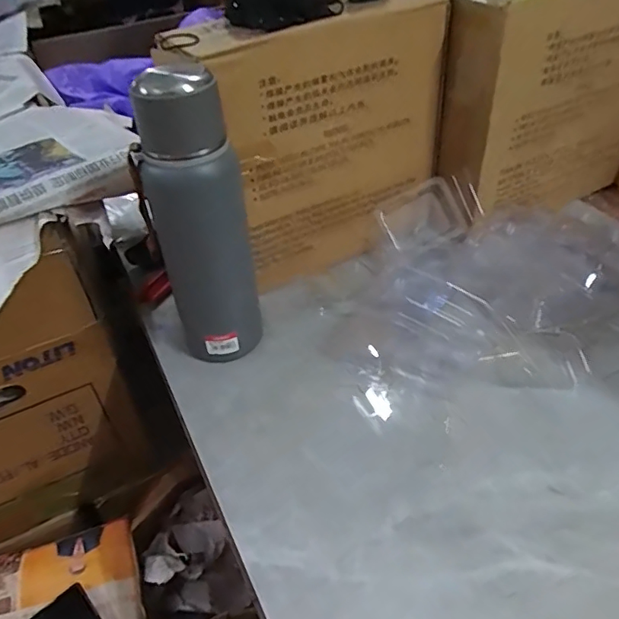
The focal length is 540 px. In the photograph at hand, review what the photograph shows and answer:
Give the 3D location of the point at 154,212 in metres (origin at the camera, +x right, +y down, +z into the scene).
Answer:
(-0.137, -0.086, 0.472)

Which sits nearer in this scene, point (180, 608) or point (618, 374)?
point (618, 374)

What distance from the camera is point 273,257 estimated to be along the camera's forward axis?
63.0cm

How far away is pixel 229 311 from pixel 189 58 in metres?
0.237

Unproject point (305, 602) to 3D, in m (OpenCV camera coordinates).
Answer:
(-0.003, 0.208, 0.377)

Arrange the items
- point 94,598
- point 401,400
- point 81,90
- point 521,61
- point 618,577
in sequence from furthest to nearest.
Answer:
1. point 81,90
2. point 94,598
3. point 521,61
4. point 401,400
5. point 618,577

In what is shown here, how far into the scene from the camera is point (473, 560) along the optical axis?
393 millimetres

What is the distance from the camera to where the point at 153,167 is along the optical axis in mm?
433

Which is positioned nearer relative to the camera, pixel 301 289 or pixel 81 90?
pixel 301 289

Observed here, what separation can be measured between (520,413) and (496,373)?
0.148ft

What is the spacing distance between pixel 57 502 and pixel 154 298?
384 millimetres

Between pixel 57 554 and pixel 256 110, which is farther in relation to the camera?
pixel 57 554

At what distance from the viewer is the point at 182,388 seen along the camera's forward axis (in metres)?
0.529

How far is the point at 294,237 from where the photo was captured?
630mm

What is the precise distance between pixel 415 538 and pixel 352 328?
236mm

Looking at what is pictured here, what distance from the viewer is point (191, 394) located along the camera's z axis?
525mm

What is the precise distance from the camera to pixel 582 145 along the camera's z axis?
0.704 metres

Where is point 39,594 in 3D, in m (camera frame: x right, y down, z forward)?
(-0.334, 0.352, 0.647)

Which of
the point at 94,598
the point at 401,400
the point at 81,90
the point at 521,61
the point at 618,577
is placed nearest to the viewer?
the point at 618,577

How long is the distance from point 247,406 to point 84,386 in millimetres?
283

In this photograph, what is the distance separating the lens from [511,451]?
0.463 metres

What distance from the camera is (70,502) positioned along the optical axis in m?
0.798

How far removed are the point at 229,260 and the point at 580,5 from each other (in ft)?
1.464
